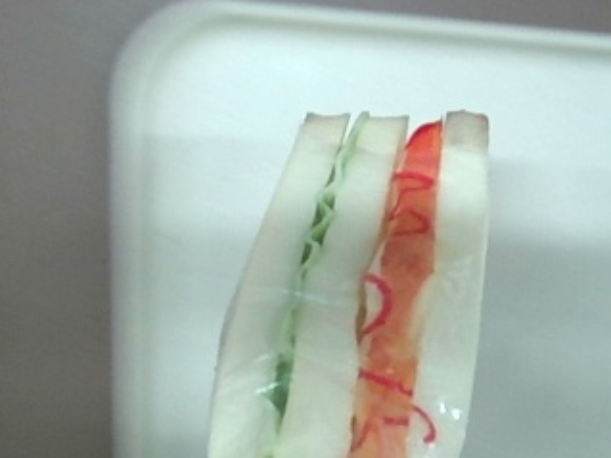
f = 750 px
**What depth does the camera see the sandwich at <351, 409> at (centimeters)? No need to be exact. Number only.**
14

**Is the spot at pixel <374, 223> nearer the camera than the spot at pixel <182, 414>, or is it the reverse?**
spot at pixel <374, 223>

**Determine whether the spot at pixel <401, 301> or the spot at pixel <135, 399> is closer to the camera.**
spot at pixel <401, 301>

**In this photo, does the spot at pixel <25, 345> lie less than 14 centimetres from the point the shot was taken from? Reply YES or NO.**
NO

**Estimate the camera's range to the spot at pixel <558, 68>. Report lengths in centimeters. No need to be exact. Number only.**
25

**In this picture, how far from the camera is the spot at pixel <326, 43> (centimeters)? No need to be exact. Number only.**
25

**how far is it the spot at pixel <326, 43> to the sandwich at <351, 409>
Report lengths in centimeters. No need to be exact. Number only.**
15

